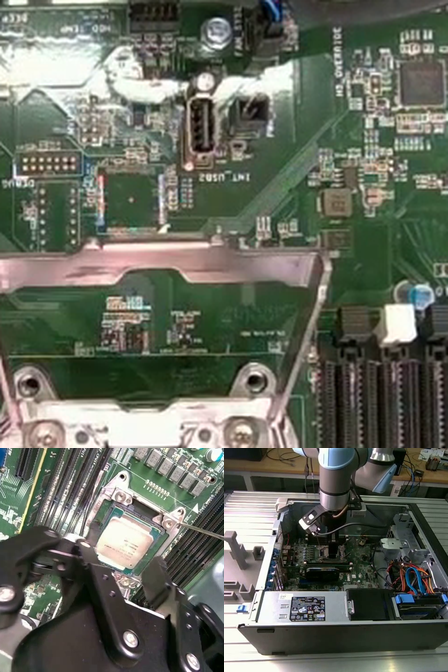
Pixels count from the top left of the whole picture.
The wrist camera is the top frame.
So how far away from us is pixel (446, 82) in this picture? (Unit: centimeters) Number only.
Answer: 19.2
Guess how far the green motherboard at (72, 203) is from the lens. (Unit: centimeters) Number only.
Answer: 17.4
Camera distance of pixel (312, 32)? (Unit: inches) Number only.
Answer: 7.4
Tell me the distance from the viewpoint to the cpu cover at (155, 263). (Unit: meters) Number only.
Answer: 0.175
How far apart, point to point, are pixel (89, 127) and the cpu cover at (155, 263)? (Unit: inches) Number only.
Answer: 1.5
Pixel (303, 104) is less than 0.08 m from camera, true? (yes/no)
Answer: no
